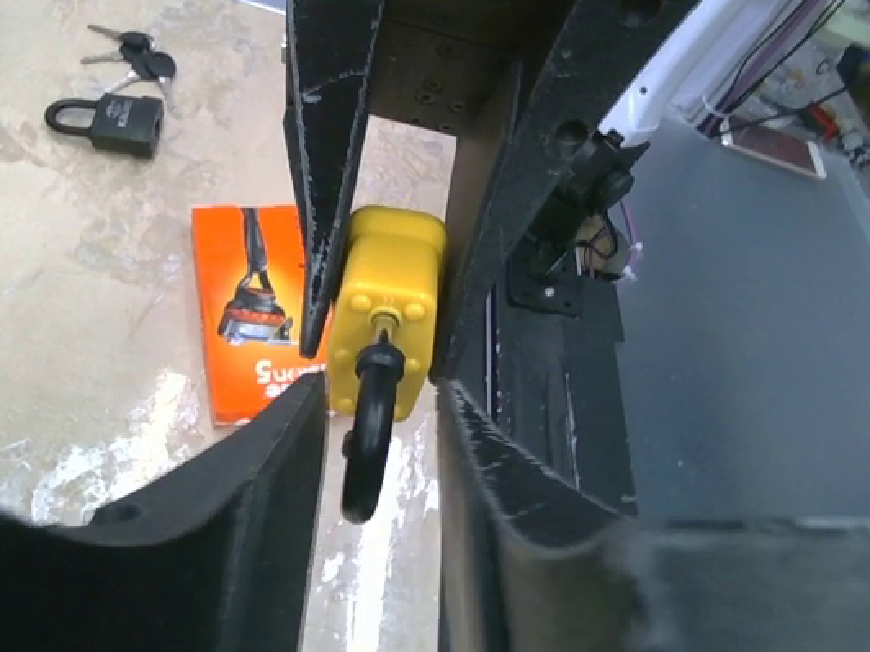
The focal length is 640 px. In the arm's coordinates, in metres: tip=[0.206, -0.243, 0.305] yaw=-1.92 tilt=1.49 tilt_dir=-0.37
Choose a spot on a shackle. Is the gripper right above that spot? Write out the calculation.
Shackle: at (368, 427)
Where the gripper would land: (379, 389)
Gap right in the picture: about -0.006 m
Gap up in the picture: about -0.017 m
Picture right, in the arm's axes = (cos(yaw), sin(yaw)) = (cos(-1.92), sin(-1.92)) = (-0.342, -0.940)
Picture up, in the arm's axes = (-sin(yaw), cos(yaw)) = (0.940, -0.342)
Move = gap right * picture right + gap up * picture up = -0.006 * (-0.342, -0.940) + (-0.017) * (0.940, -0.342) = (-0.014, 0.011) m
New position = tip + move = (0.206, -0.243) + (-0.014, 0.011) = (0.192, -0.232) m
Length of the move = sqrt((-0.014)^2 + 0.011^2) = 0.018 m
Lined up (within 0.02 m)? 0.018 < 0.02, so yes
